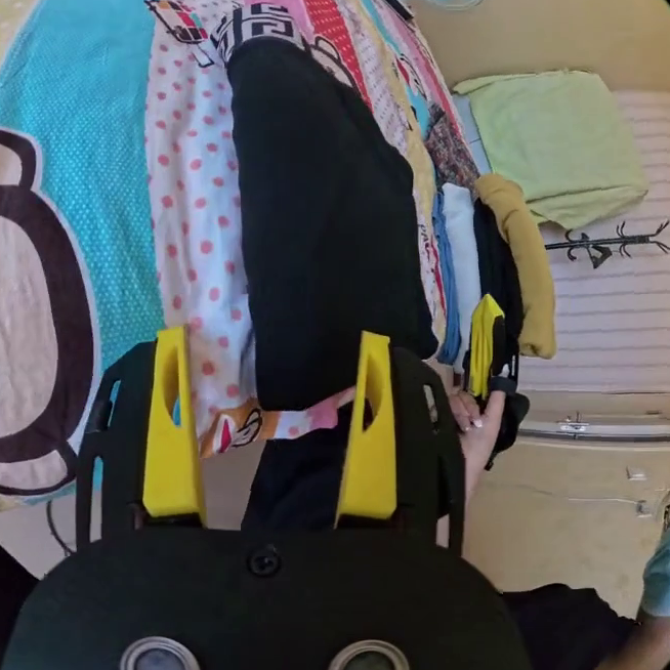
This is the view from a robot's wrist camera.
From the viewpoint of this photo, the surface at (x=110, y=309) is 121 mm away.
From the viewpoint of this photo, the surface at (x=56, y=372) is 99 mm away.
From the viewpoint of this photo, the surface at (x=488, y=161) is 1662 mm away.
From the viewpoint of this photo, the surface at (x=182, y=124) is 155 mm away.
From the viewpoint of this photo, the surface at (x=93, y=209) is 112 mm away.
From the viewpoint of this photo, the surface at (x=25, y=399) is 86 mm away.
